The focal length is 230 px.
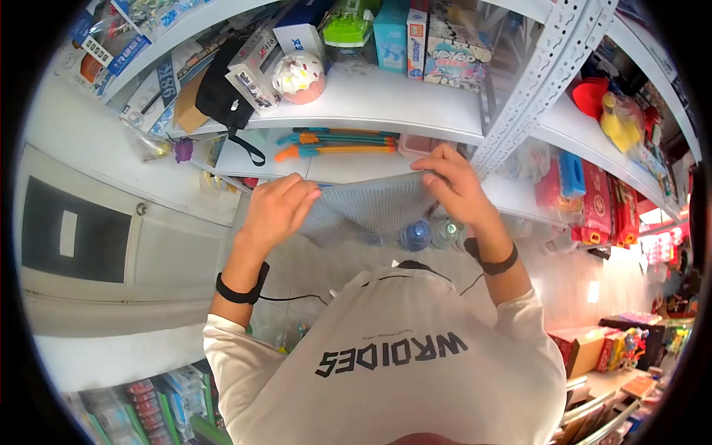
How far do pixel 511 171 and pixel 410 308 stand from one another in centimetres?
91.6

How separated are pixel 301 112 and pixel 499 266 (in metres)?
0.64

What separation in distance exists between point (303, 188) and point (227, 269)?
0.19m

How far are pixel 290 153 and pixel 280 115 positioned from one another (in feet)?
1.81

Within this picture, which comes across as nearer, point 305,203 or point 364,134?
point 305,203

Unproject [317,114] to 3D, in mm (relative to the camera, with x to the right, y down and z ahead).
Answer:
(-123, -303, 599)

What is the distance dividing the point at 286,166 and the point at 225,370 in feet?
3.46

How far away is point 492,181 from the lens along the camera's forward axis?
41.68 inches

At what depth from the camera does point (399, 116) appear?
56.4 centimetres

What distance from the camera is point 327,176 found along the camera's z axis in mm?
1086

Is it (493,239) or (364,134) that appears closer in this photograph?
(493,239)

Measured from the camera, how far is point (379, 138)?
3.488ft

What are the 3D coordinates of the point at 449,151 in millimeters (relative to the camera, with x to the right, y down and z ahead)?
(137, -106, 323)

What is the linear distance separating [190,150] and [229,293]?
94.9 centimetres

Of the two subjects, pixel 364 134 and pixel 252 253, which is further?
pixel 364 134

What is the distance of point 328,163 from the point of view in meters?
1.09

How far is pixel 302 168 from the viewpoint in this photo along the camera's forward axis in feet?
3.71

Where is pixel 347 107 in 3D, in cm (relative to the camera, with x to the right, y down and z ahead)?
(-3.8, -31.5, 58.6)

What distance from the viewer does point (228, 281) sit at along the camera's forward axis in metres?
0.32

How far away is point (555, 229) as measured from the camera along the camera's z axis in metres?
1.01

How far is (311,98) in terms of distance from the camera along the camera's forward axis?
1.902 ft
